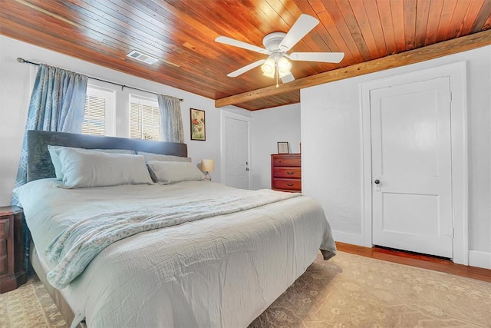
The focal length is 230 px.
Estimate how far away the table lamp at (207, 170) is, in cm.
400.8
